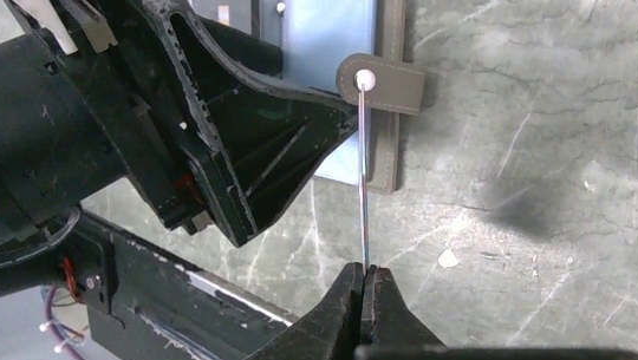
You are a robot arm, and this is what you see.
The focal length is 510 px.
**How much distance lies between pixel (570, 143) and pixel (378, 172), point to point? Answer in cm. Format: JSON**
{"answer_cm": 9.4}

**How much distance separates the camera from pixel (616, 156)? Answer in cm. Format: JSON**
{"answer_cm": 18.6}

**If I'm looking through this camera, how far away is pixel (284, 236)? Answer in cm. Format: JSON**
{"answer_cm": 32.0}

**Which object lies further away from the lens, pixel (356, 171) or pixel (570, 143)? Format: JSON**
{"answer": "pixel (356, 171)"}

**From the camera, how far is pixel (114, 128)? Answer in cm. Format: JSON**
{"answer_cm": 17.7}

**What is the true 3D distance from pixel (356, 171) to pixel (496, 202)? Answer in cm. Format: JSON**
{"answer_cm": 7.5}

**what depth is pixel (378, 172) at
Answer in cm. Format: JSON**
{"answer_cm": 25.9}

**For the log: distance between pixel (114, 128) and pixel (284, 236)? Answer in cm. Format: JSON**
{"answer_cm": 15.8}

